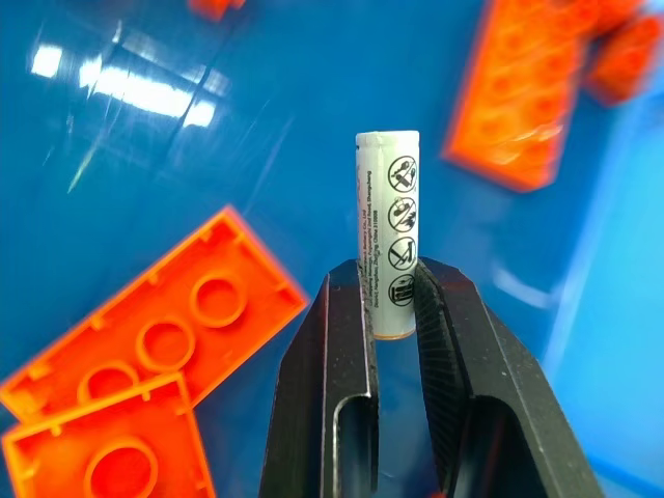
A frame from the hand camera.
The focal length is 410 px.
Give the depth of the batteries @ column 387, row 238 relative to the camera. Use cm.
Depth: 9.2 cm.
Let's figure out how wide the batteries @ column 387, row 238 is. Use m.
0.014 m or so.
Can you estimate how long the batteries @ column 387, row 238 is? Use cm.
I make the batteries @ column 387, row 238 about 4.8 cm.
